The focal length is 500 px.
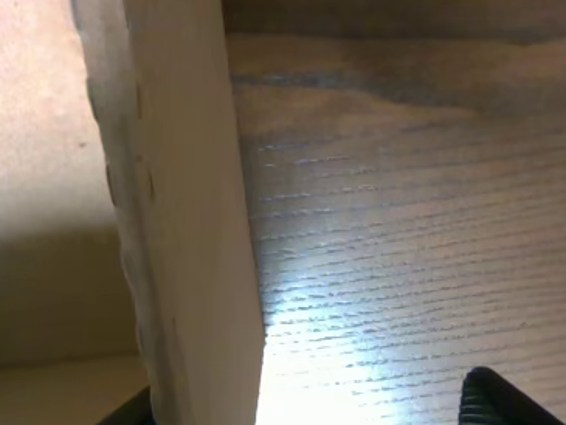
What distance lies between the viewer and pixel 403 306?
0.554 feet

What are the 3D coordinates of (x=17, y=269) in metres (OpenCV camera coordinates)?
(-0.084, 0.018, 0.168)

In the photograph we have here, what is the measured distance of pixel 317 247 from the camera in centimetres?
16.5

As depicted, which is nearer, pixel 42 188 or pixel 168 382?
pixel 168 382

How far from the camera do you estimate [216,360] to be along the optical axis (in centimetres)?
9.3

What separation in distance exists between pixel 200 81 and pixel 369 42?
0.067 meters

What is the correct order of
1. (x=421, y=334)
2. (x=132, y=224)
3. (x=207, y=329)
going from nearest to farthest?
(x=132, y=224), (x=207, y=329), (x=421, y=334)

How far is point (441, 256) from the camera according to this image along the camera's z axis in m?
0.165

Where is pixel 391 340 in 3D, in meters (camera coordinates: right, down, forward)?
(0.038, 0.045, 0.171)

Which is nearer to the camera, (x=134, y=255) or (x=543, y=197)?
(x=134, y=255)

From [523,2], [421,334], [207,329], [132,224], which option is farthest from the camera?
[421,334]

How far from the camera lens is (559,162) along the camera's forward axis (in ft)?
0.516

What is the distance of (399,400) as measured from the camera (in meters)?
0.176

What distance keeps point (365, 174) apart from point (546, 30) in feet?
0.235

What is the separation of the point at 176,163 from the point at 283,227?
3.42 inches

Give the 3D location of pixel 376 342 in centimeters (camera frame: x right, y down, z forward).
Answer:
(3.3, 4.5, 17.2)

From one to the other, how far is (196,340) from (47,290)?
10.9 cm

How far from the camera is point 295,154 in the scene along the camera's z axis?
0.159 meters

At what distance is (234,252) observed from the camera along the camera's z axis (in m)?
0.129

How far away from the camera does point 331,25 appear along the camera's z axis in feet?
0.497

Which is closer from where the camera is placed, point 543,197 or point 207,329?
point 207,329

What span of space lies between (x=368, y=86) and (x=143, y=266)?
4.31 inches

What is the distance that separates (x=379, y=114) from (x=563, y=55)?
0.061 metres
